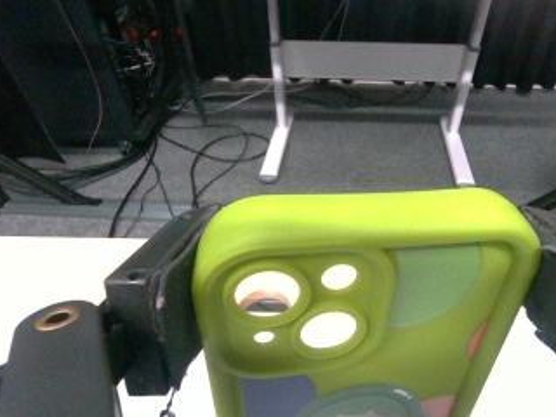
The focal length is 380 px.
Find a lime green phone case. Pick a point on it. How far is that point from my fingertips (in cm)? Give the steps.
Where the fingertips would meet: pixel (357, 229), depth ~ 11.2 cm
Lime green phone case: pixel (360, 289), depth ~ 7.8 cm
Forward = object depth - fingertip depth = 7.8 - 11.2 = -3.4 cm
Right of the fingertips ~ -0.2 cm
Down from the fingertips ~ 1.0 cm
Straight-line distance = sqrt(forward**2 + right**2 + down**2) = sqrt((-3.4)**2 + (-0.2)**2 + 1.0**2) = 3.5 cm
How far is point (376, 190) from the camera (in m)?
1.467
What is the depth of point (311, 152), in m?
1.634
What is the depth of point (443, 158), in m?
1.613
